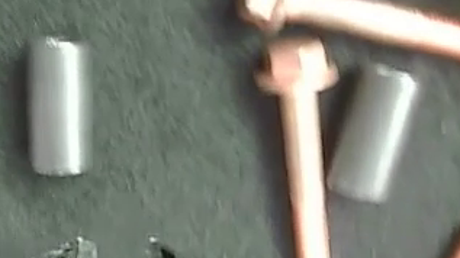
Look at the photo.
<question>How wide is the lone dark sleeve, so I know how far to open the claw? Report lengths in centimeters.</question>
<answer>1.7 centimeters</answer>
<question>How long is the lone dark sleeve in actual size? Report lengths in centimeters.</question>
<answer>3.7 centimeters</answer>
